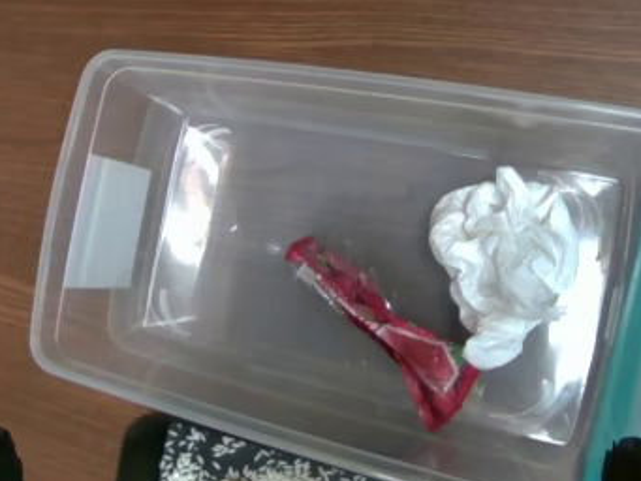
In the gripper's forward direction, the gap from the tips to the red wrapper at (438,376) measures 21.3 cm.
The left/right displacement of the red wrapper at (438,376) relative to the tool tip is 7.2 cm right.
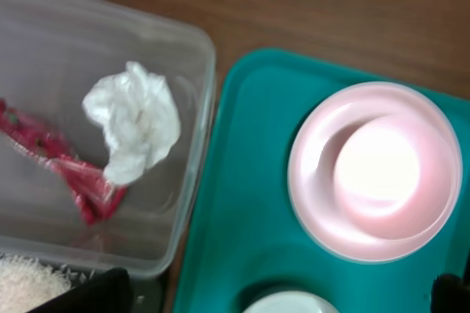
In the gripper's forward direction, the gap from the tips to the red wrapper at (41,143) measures 19.1 cm.
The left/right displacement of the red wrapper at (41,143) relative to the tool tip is 21.7 cm left.
